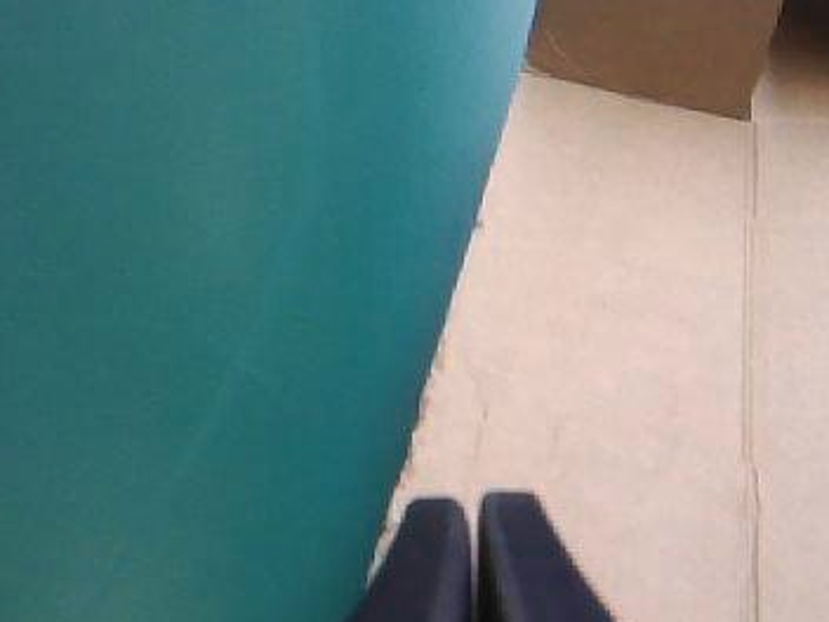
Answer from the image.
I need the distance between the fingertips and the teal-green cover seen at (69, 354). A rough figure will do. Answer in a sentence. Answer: The teal-green cover seen at (69, 354) is located 31 cm from the end effector's fingertips.
